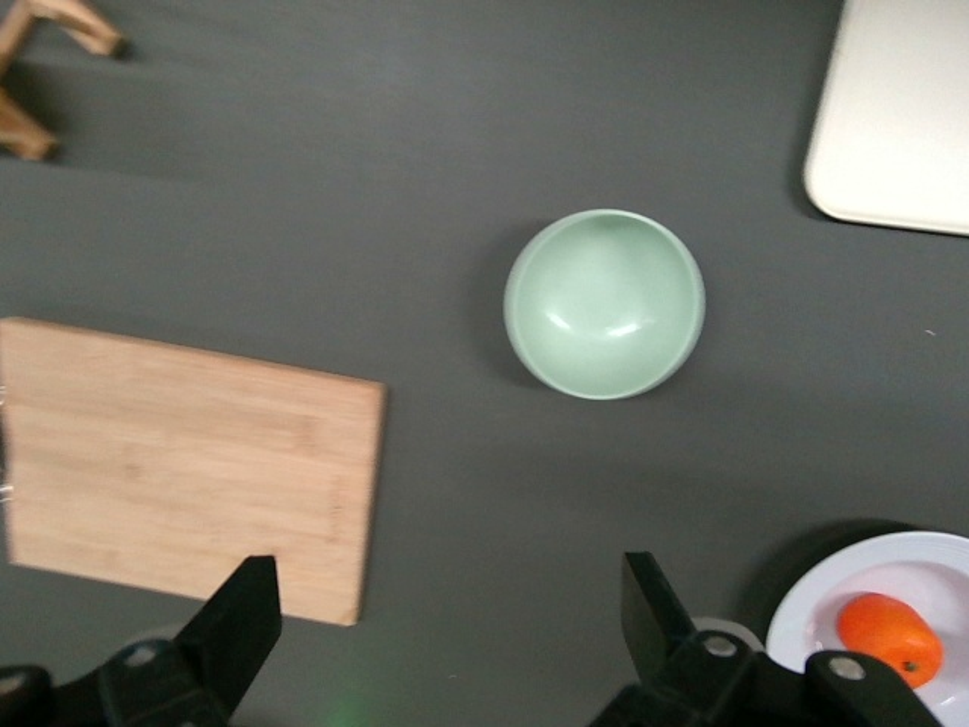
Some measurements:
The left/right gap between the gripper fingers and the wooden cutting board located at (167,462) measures 0.272 meters left.
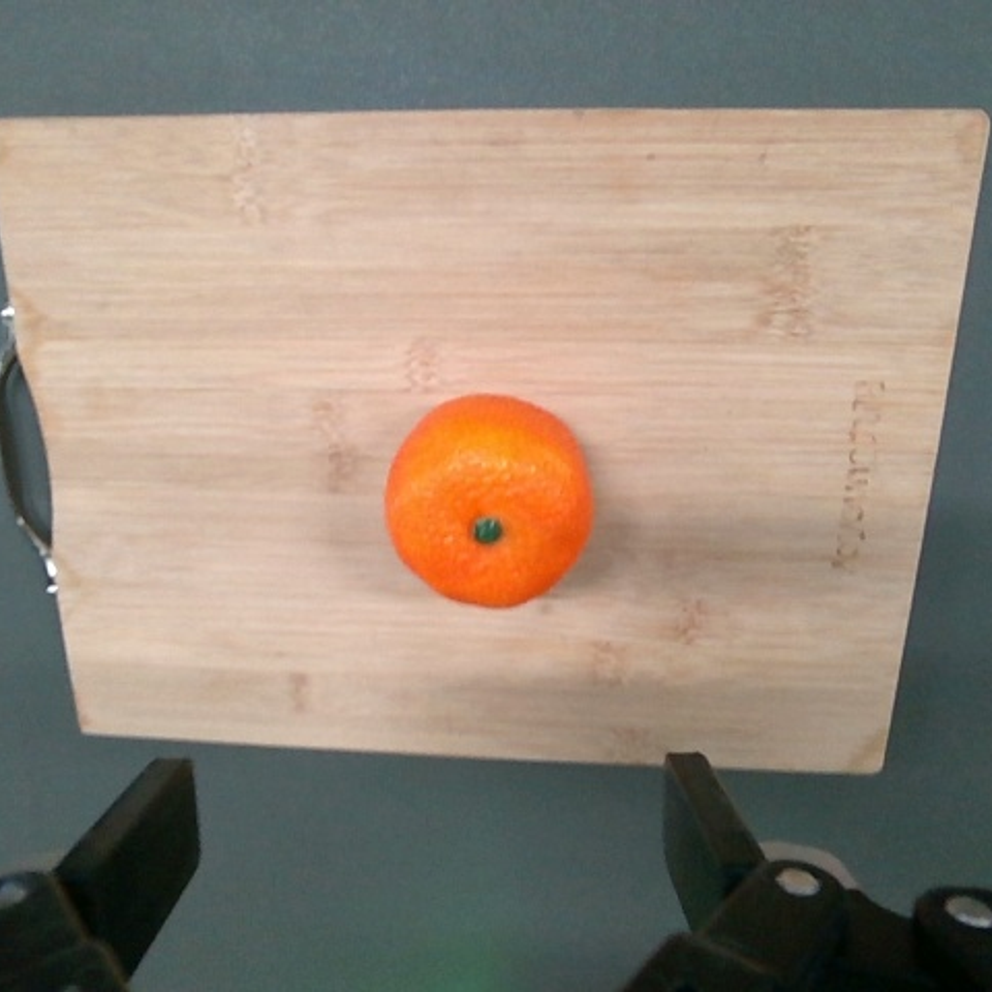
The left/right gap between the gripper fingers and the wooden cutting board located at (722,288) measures 0.089 meters right.
